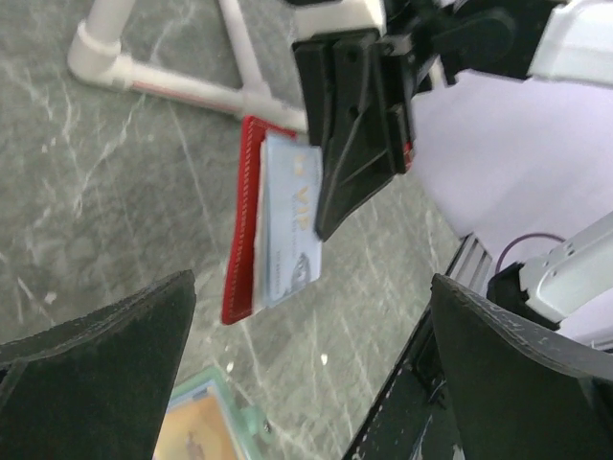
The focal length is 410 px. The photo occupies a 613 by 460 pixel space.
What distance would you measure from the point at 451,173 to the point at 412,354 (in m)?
0.388

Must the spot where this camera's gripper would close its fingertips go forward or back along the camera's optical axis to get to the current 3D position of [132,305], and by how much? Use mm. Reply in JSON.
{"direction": "back", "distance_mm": 40}

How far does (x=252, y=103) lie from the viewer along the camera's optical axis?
0.480 m

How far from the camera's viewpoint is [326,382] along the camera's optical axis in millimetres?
402

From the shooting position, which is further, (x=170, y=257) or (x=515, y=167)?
(x=515, y=167)

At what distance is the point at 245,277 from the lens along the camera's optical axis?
20.8 cm

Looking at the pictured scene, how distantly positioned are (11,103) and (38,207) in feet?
0.302

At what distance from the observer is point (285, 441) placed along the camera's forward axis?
34.8cm

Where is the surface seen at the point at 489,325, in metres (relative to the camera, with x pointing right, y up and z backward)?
(0.042, -0.022, -0.092)

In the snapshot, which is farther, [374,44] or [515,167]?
[515,167]

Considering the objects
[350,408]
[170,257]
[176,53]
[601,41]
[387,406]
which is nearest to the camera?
[601,41]

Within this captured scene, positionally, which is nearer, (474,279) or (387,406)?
(387,406)

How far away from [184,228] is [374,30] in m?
0.233

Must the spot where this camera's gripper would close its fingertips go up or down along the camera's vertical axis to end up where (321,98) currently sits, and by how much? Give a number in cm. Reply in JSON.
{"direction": "up", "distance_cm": 10.3}

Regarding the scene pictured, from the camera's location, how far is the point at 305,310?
1.406ft

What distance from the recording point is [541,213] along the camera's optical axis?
0.701m

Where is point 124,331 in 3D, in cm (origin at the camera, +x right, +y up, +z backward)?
(-4.3, -2.4, -9.9)

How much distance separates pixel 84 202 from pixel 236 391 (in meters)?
0.193

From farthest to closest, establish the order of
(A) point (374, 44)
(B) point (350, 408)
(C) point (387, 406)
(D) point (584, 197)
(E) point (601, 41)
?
(D) point (584, 197), (C) point (387, 406), (B) point (350, 408), (E) point (601, 41), (A) point (374, 44)

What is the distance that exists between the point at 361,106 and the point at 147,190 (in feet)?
0.709

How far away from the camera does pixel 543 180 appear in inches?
26.63

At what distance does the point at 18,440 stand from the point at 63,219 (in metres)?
0.288

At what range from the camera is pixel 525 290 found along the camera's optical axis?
0.444m

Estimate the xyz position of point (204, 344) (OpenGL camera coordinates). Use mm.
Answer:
(-83, -94, -342)

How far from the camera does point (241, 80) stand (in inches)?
21.07

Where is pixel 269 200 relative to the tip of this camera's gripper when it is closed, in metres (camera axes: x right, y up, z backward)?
(-0.021, 0.033, -0.066)

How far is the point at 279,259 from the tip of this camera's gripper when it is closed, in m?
0.081
